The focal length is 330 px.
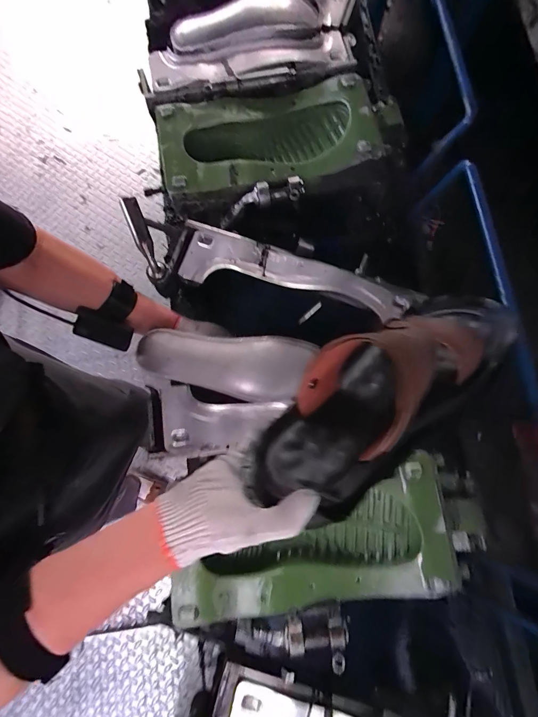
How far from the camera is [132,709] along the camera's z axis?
103.9cm

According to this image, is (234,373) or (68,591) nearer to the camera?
(68,591)

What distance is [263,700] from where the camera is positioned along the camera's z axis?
397 millimetres

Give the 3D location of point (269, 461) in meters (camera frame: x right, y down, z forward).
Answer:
(0.001, 0.093, 0.300)

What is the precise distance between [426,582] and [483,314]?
33.0 cm

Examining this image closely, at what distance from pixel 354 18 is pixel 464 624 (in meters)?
1.132

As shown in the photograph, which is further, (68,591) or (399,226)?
(399,226)

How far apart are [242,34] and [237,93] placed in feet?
0.346

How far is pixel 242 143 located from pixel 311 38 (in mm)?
209

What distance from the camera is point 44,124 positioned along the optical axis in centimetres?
141.2

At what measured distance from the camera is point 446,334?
31.4cm

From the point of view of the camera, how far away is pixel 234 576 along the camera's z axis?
0.419 metres

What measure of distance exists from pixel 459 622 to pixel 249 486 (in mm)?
502

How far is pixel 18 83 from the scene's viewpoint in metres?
1.449

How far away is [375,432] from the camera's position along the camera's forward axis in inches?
11.83

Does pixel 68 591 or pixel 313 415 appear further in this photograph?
pixel 313 415

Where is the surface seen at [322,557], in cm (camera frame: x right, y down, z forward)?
(7.2, 26.9, 45.1)

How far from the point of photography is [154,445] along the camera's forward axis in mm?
458

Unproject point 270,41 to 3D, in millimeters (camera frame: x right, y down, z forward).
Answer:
(2, -510, 537)

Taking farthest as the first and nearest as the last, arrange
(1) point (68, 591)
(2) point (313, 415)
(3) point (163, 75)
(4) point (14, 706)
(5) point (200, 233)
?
(4) point (14, 706), (3) point (163, 75), (5) point (200, 233), (2) point (313, 415), (1) point (68, 591)

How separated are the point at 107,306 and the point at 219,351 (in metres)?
0.163

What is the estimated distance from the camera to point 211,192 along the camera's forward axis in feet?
1.737

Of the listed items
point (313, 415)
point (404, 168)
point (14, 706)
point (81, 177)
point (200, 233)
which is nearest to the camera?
point (313, 415)
